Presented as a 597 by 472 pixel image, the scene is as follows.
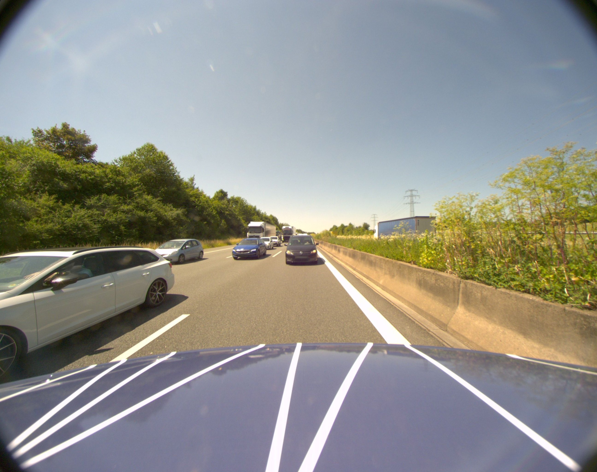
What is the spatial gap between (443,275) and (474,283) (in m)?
0.65

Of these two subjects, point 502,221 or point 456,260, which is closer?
point 502,221

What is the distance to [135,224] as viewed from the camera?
21.7 metres

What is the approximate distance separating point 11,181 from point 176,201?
65.5 feet

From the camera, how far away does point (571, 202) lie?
2.19 metres

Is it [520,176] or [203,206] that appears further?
[203,206]

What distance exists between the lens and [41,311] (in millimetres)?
2696

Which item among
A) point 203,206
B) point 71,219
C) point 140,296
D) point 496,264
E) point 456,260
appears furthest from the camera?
point 203,206

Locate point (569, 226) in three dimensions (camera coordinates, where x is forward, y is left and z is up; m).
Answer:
(2.08, -2.68, 0.12)

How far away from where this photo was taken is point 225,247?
99.5 ft

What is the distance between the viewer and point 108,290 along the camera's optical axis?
3658mm

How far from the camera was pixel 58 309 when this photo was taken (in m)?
2.90

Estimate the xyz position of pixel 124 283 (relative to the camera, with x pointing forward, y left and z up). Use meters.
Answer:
(4.01, 3.36, -0.85)

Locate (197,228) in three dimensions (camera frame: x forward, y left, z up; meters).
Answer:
(33.42, 16.21, 1.55)

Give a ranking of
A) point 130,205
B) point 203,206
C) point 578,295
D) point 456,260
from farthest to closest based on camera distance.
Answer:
point 203,206 → point 130,205 → point 456,260 → point 578,295

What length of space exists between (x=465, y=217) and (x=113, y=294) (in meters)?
6.21

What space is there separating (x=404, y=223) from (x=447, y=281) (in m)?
28.5

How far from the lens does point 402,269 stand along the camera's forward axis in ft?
17.2

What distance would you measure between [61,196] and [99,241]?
4.78 metres

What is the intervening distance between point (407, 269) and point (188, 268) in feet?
36.0

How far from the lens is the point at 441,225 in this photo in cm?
399

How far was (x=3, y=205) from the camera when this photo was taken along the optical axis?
11231 mm

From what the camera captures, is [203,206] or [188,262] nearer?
[188,262]
